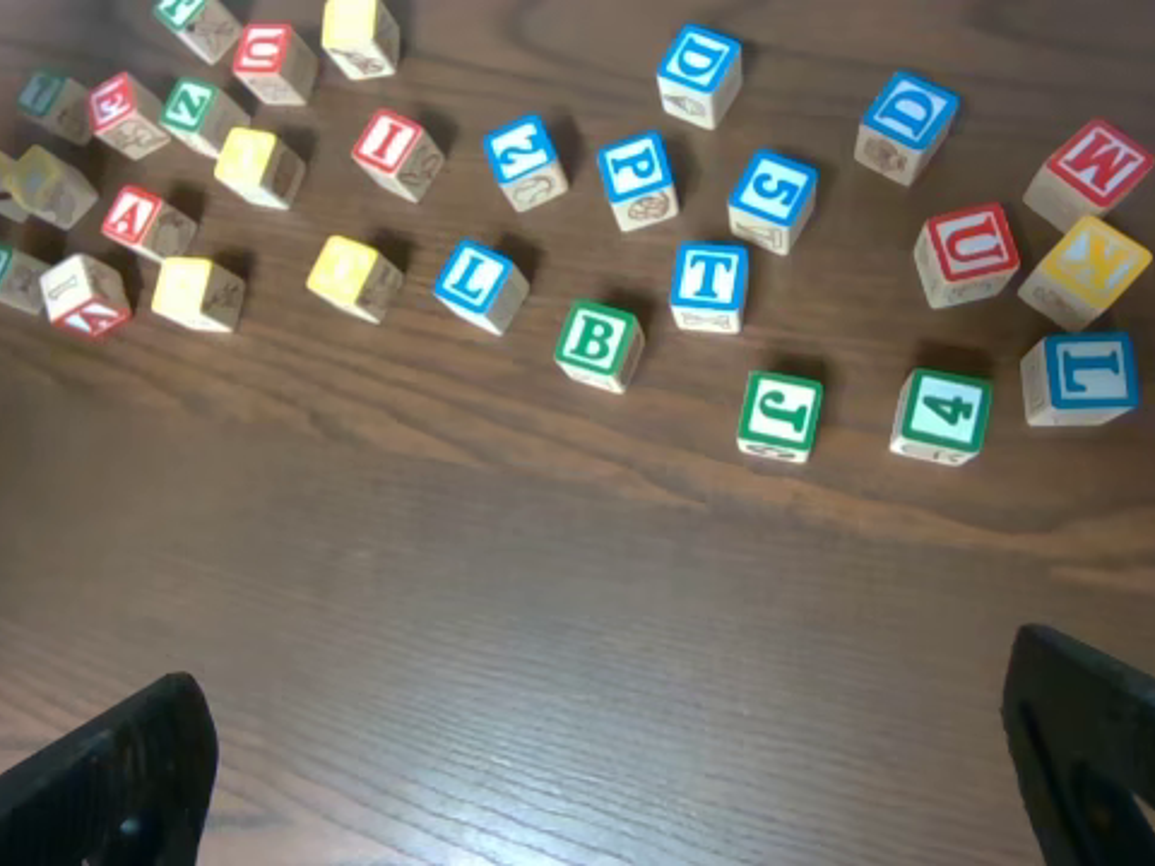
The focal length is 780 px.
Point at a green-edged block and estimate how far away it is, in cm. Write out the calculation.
Position in the image: (597, 345)
Opposite edges: (561, 333), (637, 358)
Apparent size = √((637 - 561)² + (358 - 333)²) = 80 px
Actual size ≈ 3.5 cm
Depth = focal length · actual size / apparent size = 780 · 3.5 / 80 = 34.1 cm
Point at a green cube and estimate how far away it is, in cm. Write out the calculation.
Position in the image: (785, 398)
Opposite edges: (772, 458), (788, 376)
Apparent size = √((788 - 772)² + (458 - 376)²) = 84 px
Actual size ≈ 3.5 cm
Depth = focal length · actual size / apparent size = 780 · 3.5 / 84 = 32.5 cm
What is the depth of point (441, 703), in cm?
35.7
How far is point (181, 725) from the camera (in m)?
0.090
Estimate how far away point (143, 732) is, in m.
0.082
